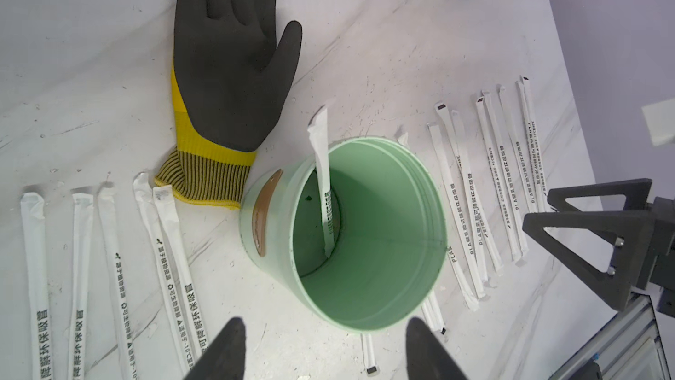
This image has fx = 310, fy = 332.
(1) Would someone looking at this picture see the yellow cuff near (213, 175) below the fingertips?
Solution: no
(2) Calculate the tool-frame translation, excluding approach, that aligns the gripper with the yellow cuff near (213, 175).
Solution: left 4.1 in, down 2.0 in
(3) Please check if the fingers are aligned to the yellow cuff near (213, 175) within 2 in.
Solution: no
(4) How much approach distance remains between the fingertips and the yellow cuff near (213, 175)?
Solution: 7.2 in
